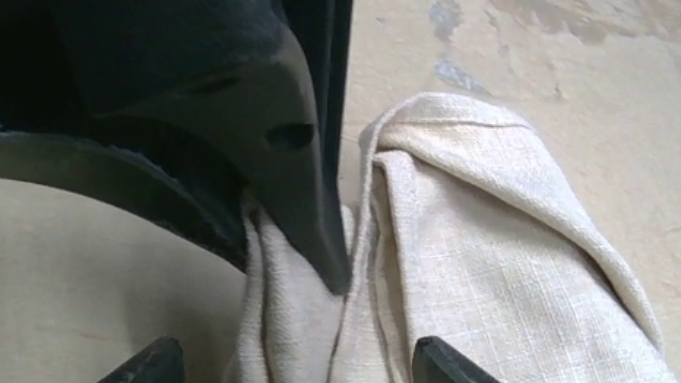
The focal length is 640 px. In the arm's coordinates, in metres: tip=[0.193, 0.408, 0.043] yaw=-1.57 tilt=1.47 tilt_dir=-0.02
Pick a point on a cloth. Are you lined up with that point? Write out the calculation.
Cloth: at (487, 266)
Where the gripper would land if lowered vertically: (297, 348)
Offset right in the image ~ 0.060 m
Offset up in the image ~ 0.039 m
Image right, in the arm's axes = (cos(yaw), sin(yaw)) = (cos(-1.57), sin(-1.57)) = (0.001, -1.000)
Image up, in the arm's axes = (-sin(yaw), cos(yaw)) = (1.000, 0.001)
Move = offset right * image right + offset up * image up = 0.060 * (0.001, -1.000) + 0.039 * (1.000, 0.001) = (0.039, -0.060) m
Goal = tip + move = (0.193, 0.408) + (0.039, -0.060) = (0.232, 0.348) m
Distance to move = sqrt(0.039**2 + (-0.060)**2) = 0.072 m
Lined up (within 0.02 m)? 0.072 >= 0.02, so no
